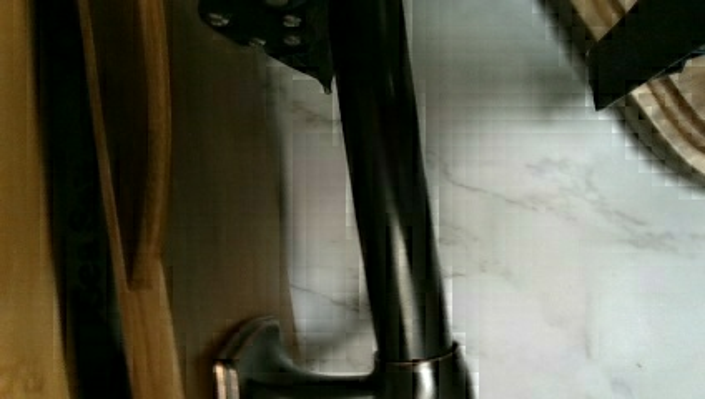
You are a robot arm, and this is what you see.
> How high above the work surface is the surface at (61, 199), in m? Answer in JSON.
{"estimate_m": 0.126}
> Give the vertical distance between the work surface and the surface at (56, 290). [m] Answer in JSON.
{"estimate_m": 0.129}
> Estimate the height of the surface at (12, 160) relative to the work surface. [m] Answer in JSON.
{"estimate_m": 0.130}
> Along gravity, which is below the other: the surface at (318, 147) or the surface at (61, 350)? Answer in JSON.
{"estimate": "surface at (318, 147)"}
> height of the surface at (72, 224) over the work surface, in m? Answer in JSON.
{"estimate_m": 0.124}
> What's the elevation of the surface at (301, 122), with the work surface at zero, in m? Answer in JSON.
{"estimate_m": 0.000}
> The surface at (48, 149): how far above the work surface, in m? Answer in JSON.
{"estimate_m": 0.128}
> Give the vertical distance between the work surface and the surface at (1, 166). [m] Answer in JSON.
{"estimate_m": 0.130}
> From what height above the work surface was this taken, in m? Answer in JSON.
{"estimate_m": 0.221}
